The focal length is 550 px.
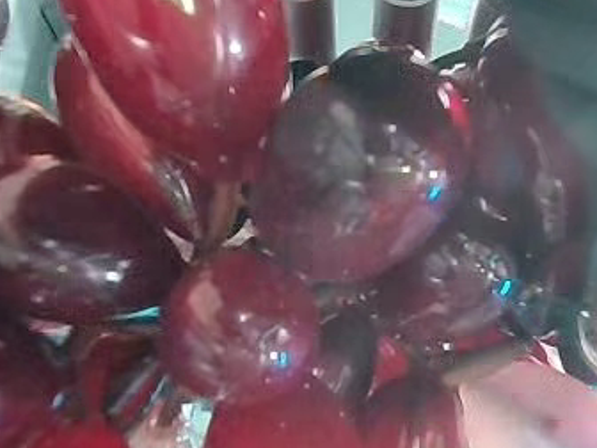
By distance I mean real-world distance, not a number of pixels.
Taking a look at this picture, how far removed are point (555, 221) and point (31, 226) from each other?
0.235 ft

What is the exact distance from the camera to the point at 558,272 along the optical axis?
0.073 metres

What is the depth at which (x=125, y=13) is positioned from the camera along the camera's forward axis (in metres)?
0.066

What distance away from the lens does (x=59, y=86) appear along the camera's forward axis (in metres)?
0.087

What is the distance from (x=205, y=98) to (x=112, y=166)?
0.023 m

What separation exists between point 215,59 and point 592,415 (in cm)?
10.0

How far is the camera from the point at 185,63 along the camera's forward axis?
69 millimetres

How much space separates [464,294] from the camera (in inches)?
3.15

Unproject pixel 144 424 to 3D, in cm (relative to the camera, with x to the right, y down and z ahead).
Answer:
(-2.4, 3.1, 9.1)

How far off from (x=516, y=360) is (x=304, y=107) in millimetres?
51

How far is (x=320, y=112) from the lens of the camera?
0.074 metres

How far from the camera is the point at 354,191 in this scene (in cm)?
7.2

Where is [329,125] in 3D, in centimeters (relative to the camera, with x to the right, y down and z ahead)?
(0.4, -1.3, 7.3)

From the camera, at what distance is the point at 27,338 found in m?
0.088

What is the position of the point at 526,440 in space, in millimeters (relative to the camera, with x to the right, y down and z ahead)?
(49, 46, 115)

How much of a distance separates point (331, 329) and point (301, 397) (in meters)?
0.011

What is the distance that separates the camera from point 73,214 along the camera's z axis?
0.274ft

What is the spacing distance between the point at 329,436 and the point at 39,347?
0.150 feet
